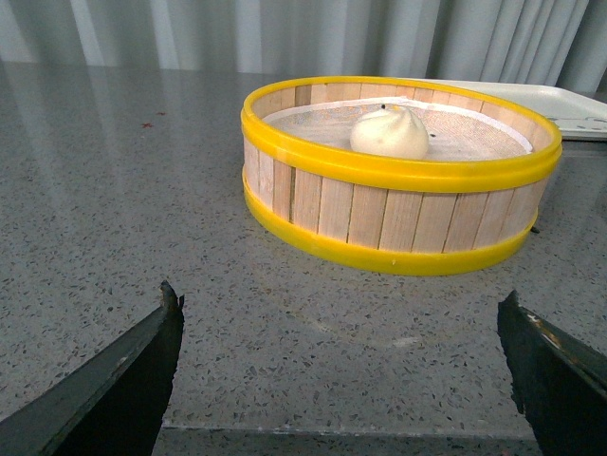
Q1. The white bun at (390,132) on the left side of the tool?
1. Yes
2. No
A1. 2.

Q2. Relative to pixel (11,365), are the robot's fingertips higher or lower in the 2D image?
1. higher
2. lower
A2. 1.

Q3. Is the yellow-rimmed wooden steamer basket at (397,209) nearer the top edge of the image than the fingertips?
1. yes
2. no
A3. 1.

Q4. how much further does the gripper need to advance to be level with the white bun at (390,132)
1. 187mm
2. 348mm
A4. 1.

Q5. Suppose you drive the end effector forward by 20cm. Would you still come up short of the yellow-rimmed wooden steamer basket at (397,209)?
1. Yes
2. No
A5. 2.

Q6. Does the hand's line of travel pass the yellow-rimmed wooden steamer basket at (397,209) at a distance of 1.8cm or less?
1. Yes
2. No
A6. 2.

